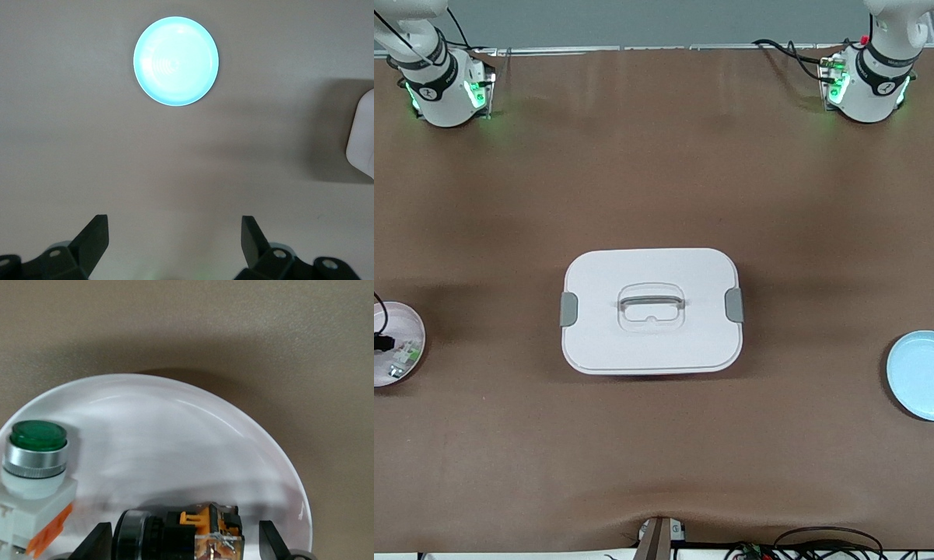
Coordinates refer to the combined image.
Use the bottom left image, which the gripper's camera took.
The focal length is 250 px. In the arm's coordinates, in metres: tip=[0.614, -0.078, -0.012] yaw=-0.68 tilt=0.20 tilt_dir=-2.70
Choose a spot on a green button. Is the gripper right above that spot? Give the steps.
Green button: at (37, 466)
Where the gripper would land: (185, 525)
Error right in the picture: about -0.063 m
Error up in the picture: about 0.059 m
Picture right, in the arm's axes = (cos(yaw), sin(yaw)) = (cos(-0.68), sin(-0.68)) = (0.778, -0.629)
Picture up, in the arm's axes = (-sin(yaw), cos(yaw)) = (0.629, 0.778)
Move = error right * picture right + error up * picture up = -0.063 * (0.778, -0.629) + 0.059 * (0.629, 0.778) = (-0.012, 0.086) m
Target = tip + move = (0.614, -0.078) + (-0.012, 0.086) = (0.602, 0.008) m
Length of the move = sqrt((-0.012)^2 + 0.086^2) = 0.087 m
Lined up (within 0.02 m)? 0.087 >= 0.02, so no
